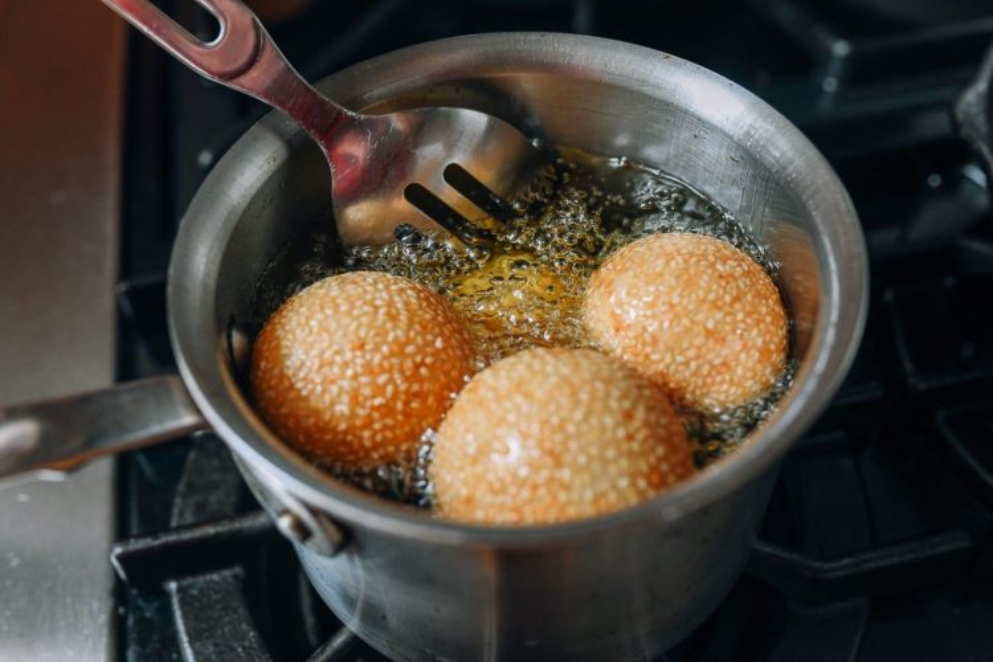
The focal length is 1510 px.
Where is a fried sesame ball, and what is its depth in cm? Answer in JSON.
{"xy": [555, 441], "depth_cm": 36.3}
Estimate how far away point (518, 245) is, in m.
0.459
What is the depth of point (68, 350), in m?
0.512
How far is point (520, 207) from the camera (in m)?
0.467
